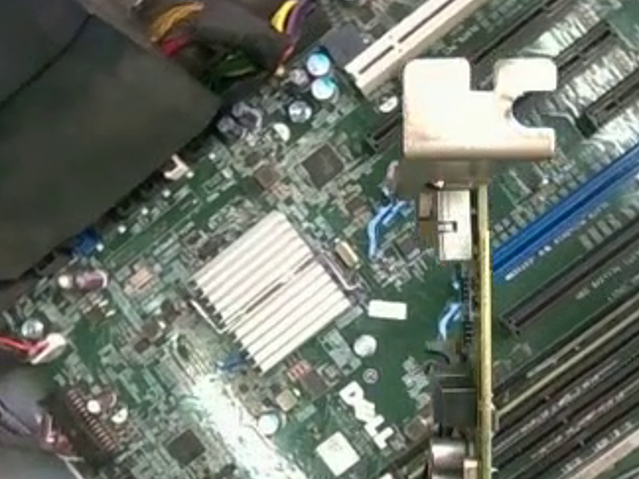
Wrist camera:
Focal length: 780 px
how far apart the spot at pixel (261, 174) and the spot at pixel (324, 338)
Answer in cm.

6.4 cm

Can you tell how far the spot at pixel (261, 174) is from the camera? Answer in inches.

11.4 in

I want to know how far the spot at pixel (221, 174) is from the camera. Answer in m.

0.294 m

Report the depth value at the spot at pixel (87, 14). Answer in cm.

18.1 cm

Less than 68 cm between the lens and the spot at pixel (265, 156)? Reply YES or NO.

YES

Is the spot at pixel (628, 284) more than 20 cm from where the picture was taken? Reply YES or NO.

YES

